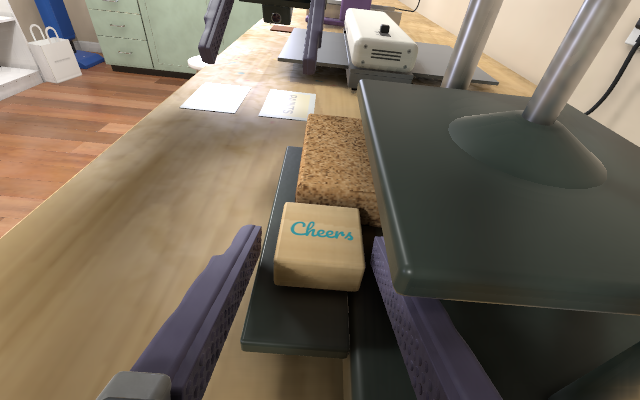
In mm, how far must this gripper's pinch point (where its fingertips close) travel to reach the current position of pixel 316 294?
27

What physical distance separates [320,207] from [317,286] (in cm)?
4.4

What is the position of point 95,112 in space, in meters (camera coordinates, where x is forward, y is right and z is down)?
(2.208, -1.669, -0.651)

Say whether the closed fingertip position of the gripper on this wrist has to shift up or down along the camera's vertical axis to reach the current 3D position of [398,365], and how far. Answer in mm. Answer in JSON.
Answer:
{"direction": "down", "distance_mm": 47}

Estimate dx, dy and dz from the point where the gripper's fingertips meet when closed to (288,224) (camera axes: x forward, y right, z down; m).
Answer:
(-0.009, -0.015, -0.012)

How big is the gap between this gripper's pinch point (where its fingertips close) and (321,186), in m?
0.035

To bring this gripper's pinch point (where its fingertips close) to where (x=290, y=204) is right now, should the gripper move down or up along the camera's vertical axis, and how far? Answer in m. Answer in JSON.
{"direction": "up", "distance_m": 0.022}

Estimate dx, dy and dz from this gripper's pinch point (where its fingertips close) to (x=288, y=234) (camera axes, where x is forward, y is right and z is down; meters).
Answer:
(-0.015, -0.014, -0.007)

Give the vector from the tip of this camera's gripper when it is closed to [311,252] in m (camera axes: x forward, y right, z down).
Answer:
(-0.023, -0.003, 0.000)

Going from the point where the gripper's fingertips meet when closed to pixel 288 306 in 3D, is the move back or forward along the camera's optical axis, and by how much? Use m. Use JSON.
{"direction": "back", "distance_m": 0.020}

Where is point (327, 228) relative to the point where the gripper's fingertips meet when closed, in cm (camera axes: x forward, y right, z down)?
(-0.9, 0.6, -1.0)

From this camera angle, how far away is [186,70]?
2.795 m

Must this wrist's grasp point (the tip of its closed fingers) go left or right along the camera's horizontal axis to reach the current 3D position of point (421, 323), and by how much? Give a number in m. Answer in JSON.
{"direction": "right", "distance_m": 0.035}

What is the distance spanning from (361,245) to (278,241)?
0.042 m

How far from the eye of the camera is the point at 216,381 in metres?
0.145

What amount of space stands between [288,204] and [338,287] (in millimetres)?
53

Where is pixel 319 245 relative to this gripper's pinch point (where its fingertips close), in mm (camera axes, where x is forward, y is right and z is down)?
(-19, 1, -2)

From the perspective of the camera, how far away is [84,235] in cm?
20.6

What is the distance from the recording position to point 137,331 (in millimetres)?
160

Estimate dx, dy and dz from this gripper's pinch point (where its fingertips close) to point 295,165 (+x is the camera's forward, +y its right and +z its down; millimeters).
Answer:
(79, -19, -53)
